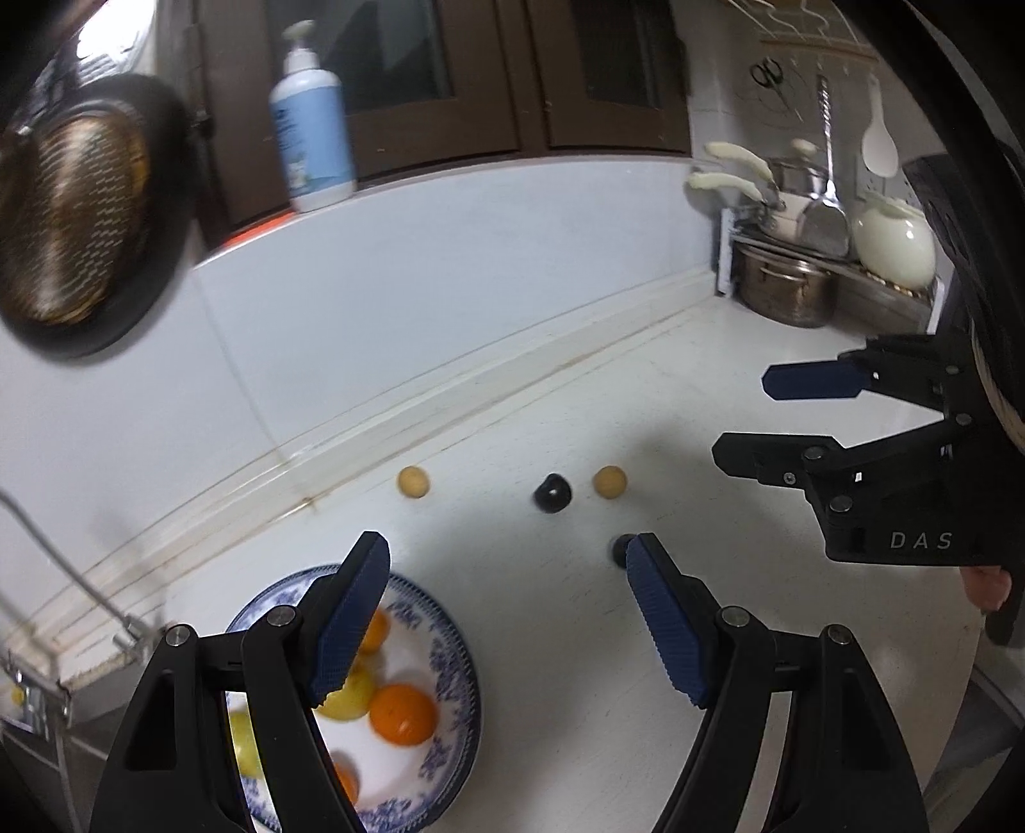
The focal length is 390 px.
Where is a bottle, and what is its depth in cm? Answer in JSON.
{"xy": [321, 157], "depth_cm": 23.5}
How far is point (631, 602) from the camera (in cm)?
23.7
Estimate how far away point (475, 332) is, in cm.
39.9
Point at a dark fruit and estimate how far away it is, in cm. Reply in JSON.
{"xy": [553, 496], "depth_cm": 29.6}
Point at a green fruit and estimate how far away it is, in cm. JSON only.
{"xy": [346, 704], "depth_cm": 17.0}
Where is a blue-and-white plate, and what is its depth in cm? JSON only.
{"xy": [435, 767], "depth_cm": 15.7}
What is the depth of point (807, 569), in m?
0.218
